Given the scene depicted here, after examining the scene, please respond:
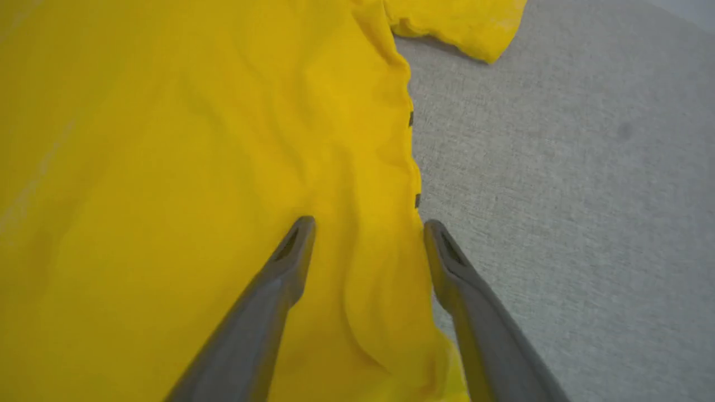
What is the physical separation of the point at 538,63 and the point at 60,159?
0.810 ft

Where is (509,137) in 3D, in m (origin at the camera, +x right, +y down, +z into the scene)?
(0.076, -0.031, 0.138)

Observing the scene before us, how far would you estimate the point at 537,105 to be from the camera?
146 mm

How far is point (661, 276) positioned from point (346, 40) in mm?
188

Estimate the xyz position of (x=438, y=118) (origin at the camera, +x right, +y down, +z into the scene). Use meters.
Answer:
(0.040, -0.040, 0.136)

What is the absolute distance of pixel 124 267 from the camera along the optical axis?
10.7 centimetres

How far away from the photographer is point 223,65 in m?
0.137

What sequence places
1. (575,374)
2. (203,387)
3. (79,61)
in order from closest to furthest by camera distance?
(203,387) → (575,374) → (79,61)

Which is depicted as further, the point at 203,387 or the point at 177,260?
the point at 177,260

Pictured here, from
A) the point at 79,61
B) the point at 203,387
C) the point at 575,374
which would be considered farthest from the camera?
the point at 79,61

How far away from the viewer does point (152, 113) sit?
0.128 meters

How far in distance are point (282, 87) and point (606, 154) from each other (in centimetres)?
16.9

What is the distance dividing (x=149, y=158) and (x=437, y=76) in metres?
0.147

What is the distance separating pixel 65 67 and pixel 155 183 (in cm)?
8.9

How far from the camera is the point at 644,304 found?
117mm

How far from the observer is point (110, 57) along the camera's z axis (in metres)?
0.137

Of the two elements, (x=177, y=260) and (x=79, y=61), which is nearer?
(x=177, y=260)

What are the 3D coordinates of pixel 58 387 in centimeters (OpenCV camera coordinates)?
(-10.8, 6.8, 9.1)

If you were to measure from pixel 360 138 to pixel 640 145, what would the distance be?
0.156m

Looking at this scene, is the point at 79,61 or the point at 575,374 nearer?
the point at 575,374

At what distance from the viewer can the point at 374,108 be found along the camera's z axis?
0.126 meters

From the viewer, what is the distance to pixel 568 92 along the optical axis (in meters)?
0.151

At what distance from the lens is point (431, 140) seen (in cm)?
13.2
